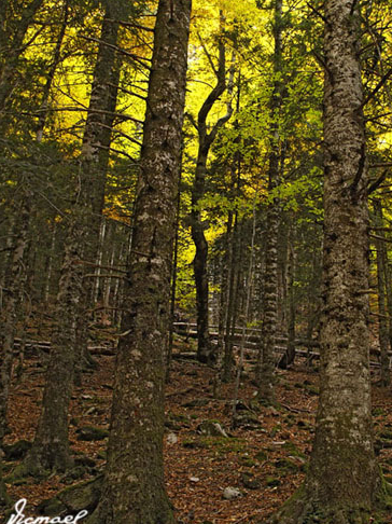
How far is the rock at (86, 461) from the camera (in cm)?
660.5
